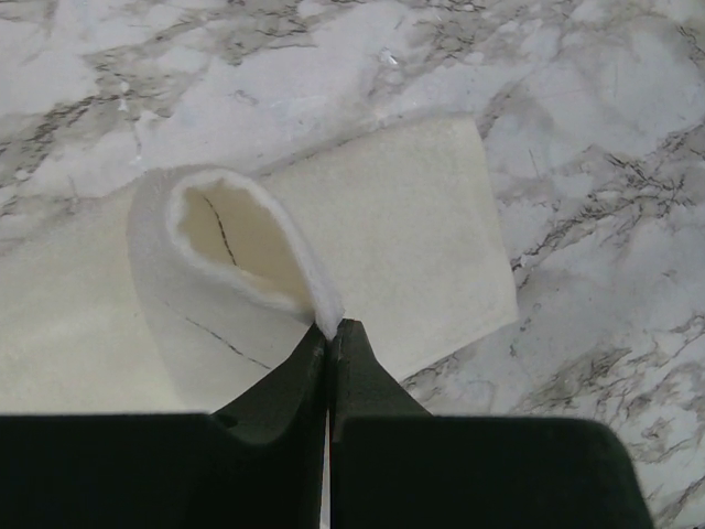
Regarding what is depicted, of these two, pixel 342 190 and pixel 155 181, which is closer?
pixel 155 181

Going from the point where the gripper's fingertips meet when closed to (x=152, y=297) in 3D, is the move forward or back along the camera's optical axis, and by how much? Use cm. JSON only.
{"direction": "forward", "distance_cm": 10.7}

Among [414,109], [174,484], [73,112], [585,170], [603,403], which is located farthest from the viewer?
[603,403]

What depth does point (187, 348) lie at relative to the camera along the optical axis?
0.865ft

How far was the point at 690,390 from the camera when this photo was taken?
40.0 centimetres

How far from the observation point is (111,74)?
240mm

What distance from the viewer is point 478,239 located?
310mm

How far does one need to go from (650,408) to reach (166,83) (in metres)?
0.43

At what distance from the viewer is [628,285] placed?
1.180 ft

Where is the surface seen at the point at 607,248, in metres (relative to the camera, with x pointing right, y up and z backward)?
(0.188, 0.012, -0.348)

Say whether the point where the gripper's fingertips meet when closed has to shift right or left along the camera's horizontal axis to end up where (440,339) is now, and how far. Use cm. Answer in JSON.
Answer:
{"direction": "right", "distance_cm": 6.3}

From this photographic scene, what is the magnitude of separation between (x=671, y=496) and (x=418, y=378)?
29.1 centimetres

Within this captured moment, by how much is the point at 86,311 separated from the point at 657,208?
38.9cm

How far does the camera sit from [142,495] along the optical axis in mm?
30

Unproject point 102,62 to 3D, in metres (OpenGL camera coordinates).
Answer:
(-0.124, 0.101, -0.238)

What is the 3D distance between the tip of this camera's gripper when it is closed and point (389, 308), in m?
0.16

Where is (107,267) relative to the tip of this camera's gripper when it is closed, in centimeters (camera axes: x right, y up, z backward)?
(-12.3, 1.9, -10.2)

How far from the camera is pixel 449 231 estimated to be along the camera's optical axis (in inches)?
11.98

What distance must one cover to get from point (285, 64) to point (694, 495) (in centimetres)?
50.1

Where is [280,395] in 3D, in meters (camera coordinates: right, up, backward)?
(-0.013, -0.024, -0.086)

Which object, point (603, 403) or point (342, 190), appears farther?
point (603, 403)

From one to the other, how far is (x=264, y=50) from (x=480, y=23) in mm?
133

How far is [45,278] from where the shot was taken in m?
0.24

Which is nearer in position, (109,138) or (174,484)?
(174,484)

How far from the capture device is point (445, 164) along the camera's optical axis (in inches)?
11.65

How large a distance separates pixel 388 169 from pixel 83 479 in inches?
10.48

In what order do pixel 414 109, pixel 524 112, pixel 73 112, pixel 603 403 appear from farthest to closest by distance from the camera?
pixel 603 403 > pixel 524 112 > pixel 414 109 > pixel 73 112
